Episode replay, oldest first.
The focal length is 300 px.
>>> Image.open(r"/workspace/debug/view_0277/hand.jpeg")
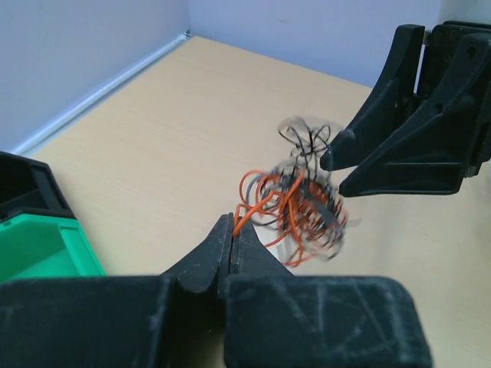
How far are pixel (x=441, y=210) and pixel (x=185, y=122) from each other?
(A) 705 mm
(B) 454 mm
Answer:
(B)
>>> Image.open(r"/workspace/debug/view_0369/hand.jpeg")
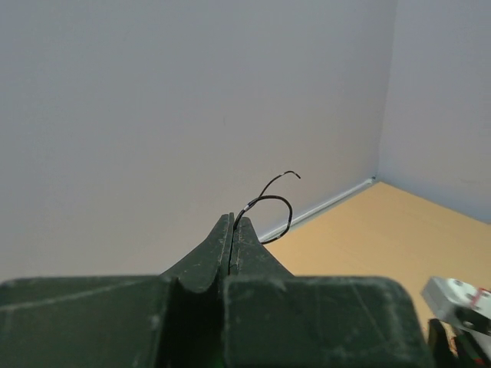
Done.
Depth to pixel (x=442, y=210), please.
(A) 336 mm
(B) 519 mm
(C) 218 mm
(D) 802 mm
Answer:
(D)
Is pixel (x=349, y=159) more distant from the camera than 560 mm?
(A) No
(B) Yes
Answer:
(B)
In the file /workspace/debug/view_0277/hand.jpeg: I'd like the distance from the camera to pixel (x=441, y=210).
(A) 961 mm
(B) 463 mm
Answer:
(B)
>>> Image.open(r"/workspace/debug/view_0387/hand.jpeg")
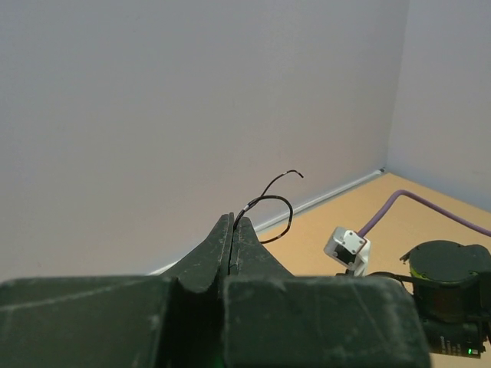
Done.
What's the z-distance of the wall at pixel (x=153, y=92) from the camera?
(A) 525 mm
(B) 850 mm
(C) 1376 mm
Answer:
(A)
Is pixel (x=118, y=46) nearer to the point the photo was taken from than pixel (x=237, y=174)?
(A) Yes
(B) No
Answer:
(A)
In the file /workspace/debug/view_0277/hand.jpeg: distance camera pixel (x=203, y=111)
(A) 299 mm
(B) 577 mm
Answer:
(B)
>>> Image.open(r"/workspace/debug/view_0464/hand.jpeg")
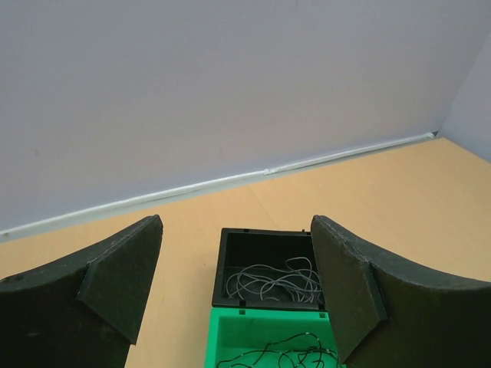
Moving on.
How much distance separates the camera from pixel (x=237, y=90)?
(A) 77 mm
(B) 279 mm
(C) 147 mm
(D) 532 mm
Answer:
(D)
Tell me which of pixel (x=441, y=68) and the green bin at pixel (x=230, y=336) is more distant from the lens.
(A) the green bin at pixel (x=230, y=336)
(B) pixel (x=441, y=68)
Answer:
(B)
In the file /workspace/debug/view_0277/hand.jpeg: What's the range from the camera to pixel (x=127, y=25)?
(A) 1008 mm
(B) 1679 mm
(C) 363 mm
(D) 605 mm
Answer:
(D)
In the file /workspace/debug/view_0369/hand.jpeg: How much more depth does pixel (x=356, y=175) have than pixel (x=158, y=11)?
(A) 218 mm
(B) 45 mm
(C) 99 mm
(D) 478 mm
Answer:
(D)
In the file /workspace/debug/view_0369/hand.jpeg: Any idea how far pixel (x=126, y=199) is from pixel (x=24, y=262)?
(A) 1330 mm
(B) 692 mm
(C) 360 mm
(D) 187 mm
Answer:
(D)
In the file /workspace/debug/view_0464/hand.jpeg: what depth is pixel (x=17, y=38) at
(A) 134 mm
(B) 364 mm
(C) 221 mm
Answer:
(B)
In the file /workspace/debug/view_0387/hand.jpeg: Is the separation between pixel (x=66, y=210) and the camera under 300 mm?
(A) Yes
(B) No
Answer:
(B)
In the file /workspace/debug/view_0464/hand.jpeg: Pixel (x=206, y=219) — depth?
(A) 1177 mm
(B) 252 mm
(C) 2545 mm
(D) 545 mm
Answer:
(D)
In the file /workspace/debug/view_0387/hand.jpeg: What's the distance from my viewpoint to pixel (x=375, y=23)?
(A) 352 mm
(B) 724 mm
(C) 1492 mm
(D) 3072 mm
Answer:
(B)
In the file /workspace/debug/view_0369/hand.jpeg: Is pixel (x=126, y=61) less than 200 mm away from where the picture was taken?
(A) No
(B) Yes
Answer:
(A)
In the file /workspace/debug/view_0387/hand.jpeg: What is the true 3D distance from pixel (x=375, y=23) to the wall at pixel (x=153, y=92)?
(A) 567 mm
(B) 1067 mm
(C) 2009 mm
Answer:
(A)
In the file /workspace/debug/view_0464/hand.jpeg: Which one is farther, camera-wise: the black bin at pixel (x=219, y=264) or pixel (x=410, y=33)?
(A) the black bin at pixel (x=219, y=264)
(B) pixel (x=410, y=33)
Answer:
(B)
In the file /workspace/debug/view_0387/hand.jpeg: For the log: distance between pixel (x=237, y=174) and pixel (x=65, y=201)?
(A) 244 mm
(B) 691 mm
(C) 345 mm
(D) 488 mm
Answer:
(C)
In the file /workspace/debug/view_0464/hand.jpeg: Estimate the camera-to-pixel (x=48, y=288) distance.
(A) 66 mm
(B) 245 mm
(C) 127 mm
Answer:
(A)
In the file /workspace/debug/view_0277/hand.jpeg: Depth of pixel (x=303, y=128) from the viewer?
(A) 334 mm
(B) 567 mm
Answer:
(B)
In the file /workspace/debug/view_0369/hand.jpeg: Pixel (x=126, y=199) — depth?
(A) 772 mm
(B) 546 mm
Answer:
(B)
